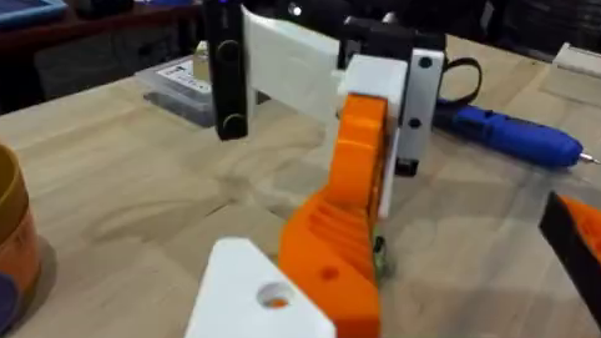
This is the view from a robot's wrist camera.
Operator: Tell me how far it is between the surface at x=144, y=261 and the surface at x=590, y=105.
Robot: 27.3 inches
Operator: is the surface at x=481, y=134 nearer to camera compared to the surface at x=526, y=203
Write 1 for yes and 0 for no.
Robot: 0
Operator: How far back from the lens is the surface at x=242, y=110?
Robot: 15.8 inches
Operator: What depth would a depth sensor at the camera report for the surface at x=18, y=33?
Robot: 41.8 inches
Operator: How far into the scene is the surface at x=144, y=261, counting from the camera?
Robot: 15.2 inches
